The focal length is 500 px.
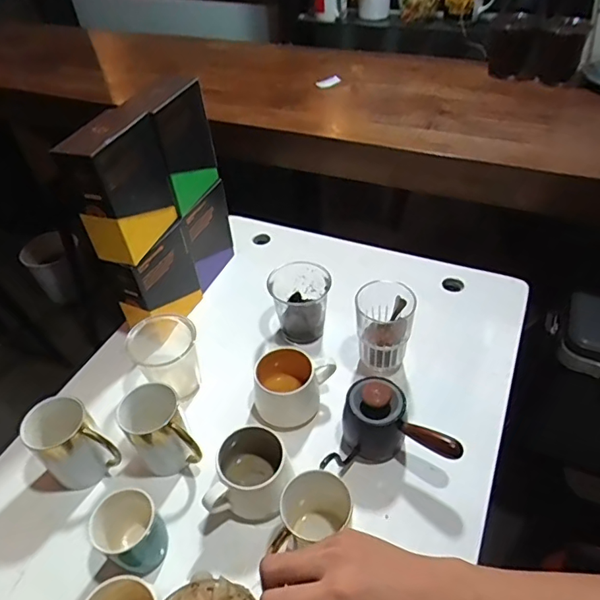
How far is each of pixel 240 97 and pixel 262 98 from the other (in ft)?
0.214

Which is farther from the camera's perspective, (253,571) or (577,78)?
(577,78)

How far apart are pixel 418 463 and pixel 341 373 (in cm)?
16.4

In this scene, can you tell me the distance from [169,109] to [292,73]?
1.919 feet

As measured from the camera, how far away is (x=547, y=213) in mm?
843

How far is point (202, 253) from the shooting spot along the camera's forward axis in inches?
32.13

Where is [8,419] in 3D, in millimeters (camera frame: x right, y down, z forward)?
(-1022, 417, 1740)

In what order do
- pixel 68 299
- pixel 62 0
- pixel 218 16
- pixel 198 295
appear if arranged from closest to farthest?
pixel 198 295 → pixel 218 16 → pixel 62 0 → pixel 68 299

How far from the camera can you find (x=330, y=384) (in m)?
0.710

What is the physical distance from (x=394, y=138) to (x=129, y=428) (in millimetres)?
627

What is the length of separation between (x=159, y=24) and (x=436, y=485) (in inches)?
61.31

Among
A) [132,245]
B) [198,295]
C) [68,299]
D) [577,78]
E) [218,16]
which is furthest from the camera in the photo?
[68,299]

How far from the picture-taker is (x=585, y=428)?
0.981 meters

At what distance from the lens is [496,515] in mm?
1187

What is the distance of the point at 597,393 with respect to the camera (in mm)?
912

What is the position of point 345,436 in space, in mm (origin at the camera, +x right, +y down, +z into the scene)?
(57, 171, 623)

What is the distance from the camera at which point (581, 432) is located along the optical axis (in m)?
0.990

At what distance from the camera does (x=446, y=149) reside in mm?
839

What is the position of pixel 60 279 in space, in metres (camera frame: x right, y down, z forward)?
(-1.033, -0.089, 2.141)

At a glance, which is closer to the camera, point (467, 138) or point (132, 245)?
point (132, 245)

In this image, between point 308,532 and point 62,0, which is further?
point 62,0

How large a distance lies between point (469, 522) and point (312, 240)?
58.1cm

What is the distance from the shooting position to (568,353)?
89.0 cm
